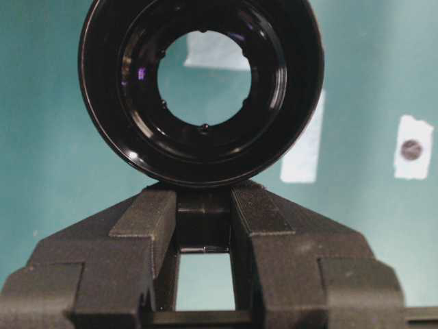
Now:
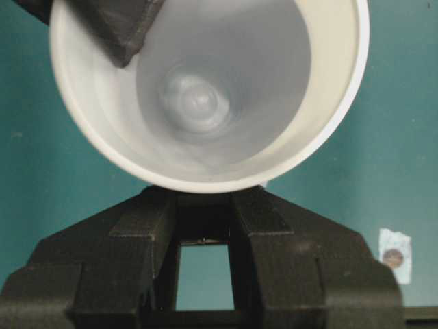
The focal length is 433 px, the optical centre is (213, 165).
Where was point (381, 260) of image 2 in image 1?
[399, 150]
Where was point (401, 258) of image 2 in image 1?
[420, 149]
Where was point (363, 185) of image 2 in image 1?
[389, 65]
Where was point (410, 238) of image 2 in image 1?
[433, 129]
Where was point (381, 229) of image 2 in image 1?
[403, 117]
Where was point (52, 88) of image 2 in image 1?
out of view
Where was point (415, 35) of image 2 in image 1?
out of view
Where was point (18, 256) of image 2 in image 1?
[2, 114]
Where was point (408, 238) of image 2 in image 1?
[431, 128]
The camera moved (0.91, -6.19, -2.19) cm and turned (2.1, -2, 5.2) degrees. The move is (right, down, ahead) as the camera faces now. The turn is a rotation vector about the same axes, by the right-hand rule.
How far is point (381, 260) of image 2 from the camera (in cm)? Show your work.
Same point in image 1: (399, 150)
Lens distortion: small
Corrected for the turn = (399, 150) rotated by (-2.1, 2, -5.2) degrees = (415, 148)
Disparity in y = 148 - 260 = -112 px
Pixels from centre = 148 - 165 = -17 px
Depth = (focal length · move down - pixels from centre · move ahead) / disparity = (433 · (-6.19) - (-17) · (-2.19)) / (-112) = (-2680.27 - 37.23) / (-112) = -2717.5 / (-112) = 24.3 cm
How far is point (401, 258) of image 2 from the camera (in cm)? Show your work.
Same point in image 1: (420, 149)
Lens distortion: small
Corrected for the turn = (420, 149) rotated by (-2.1, 2, -5.2) degrees = (437, 145)
Disparity in y = 145 - 258 = -113 px
Pixels from centre = 145 - 165 = -20 px
Depth = (focal length · move down - pixels from centre · move ahead) / disparity = (433 · (-6.19) - (-20) · (-2.19)) / (-113) = (-2680.27 - 43.8) / (-113) = -2724.07 / (-113) = 24.1 cm
